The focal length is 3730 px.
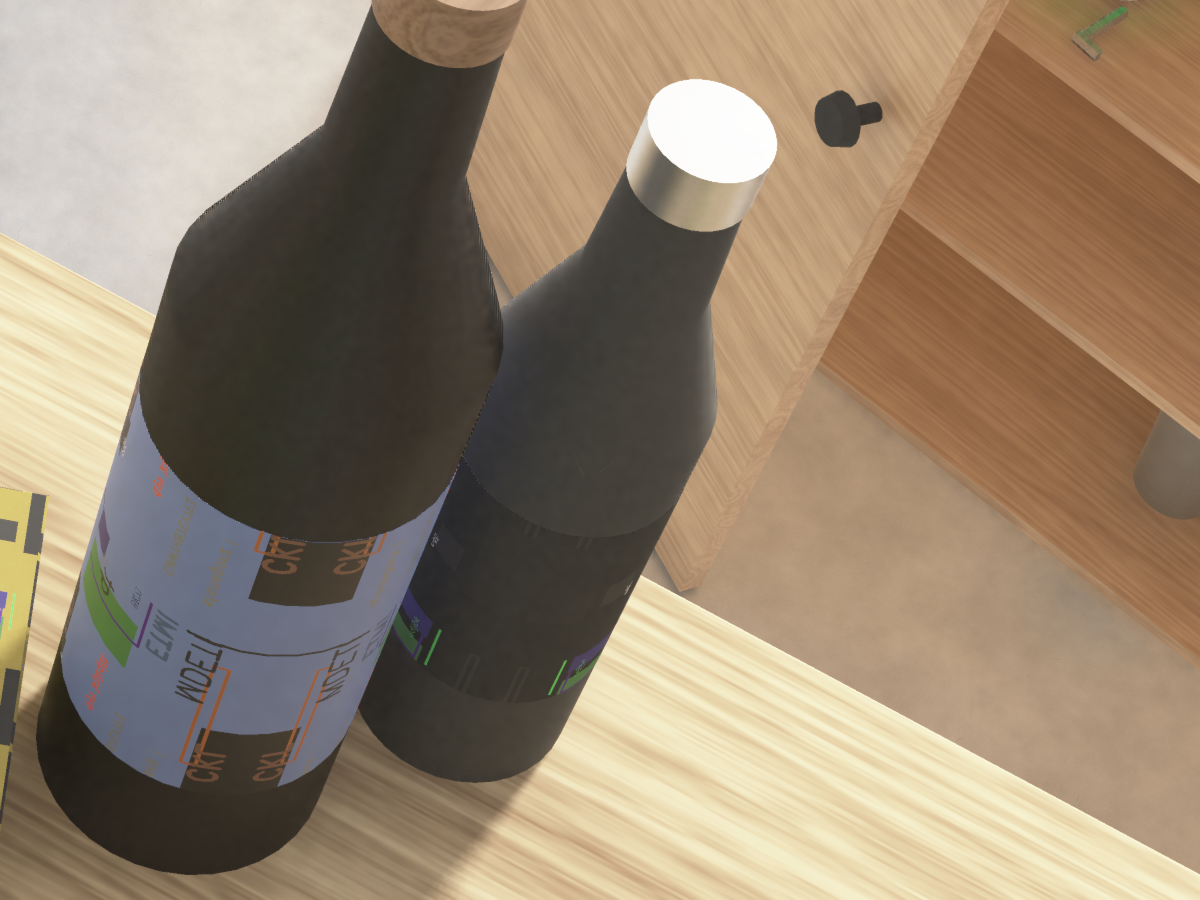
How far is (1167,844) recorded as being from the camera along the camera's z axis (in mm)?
2058

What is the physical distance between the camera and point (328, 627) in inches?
34.04

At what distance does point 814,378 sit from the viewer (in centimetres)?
218.8

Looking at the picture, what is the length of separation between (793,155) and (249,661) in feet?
3.37

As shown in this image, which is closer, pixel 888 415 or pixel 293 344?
pixel 293 344

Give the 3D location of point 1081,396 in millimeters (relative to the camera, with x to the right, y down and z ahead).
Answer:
(287, -32, 2228)

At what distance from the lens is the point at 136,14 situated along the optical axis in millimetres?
2211

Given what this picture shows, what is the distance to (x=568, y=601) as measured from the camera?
36.30 inches

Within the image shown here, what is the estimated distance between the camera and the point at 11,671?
0.92 metres

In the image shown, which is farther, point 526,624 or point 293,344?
point 526,624

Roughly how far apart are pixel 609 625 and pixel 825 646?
1.13 meters

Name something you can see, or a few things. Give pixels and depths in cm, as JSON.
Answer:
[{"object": "bottle", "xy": [283, 461], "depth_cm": 81.0}]

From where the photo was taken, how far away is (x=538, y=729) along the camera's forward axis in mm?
975

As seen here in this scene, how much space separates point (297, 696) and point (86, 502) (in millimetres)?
144

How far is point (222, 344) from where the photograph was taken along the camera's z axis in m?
0.80

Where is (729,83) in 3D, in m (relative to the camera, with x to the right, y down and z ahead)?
(0.066, -0.187, 1.900)

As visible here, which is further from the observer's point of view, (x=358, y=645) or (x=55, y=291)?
(x=55, y=291)

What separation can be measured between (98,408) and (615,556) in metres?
0.19
